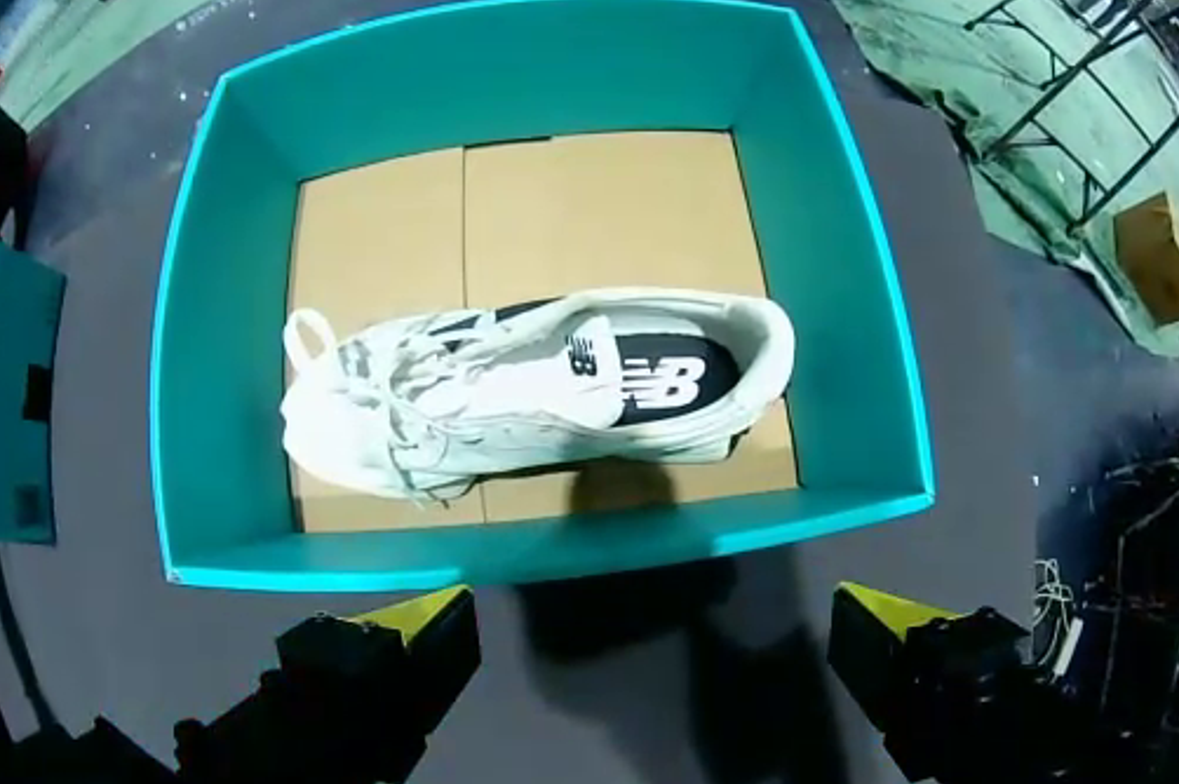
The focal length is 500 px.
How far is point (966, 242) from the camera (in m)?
0.40
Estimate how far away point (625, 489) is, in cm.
31.1
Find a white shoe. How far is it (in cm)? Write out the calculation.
Location: (529, 393)
Endpoints: (533, 305), (543, 467)
Span in pixels = √((543 − 533)² + (467 − 305)²) = 162 px
True span ≈ 7.5 cm
Distance = focal length × true span ÷ span in pixels = 500 × 7.5 ÷ 162 = 23.1 cm
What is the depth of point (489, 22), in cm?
20.9
